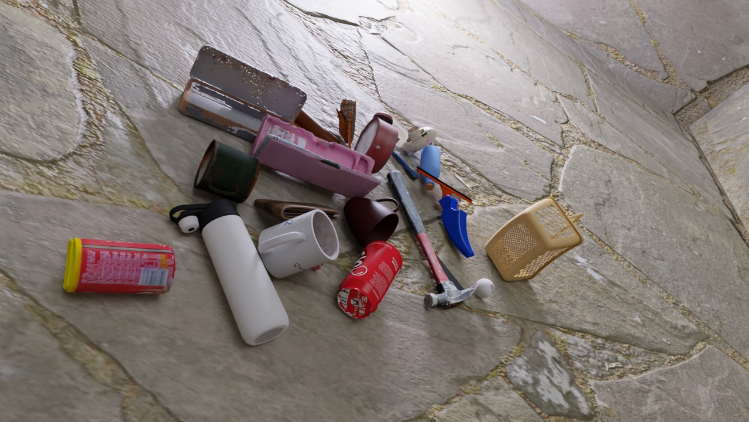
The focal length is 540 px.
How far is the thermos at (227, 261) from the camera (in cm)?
78.7
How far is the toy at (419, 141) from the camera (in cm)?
127.2
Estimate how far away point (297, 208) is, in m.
0.91
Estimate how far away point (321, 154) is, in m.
0.94
